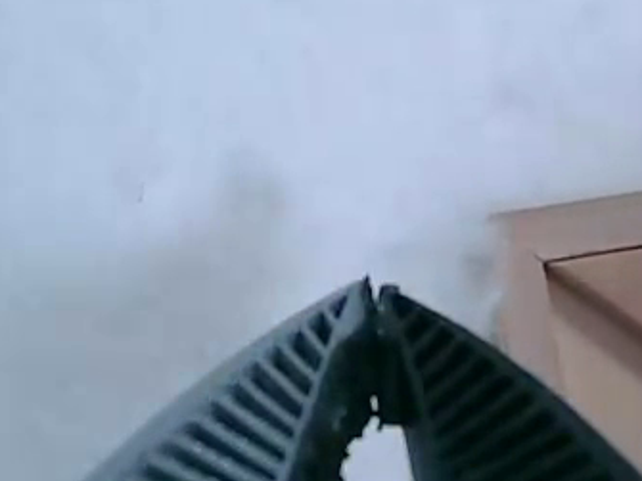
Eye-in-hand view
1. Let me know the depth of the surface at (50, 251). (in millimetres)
approximately 153 millimetres
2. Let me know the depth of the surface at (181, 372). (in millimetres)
approximately 150 millimetres
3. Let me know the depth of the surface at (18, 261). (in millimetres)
approximately 154 millimetres
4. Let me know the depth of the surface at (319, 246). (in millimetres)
approximately 150 millimetres
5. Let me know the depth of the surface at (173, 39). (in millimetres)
approximately 155 millimetres
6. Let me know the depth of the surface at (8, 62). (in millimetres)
approximately 157 millimetres
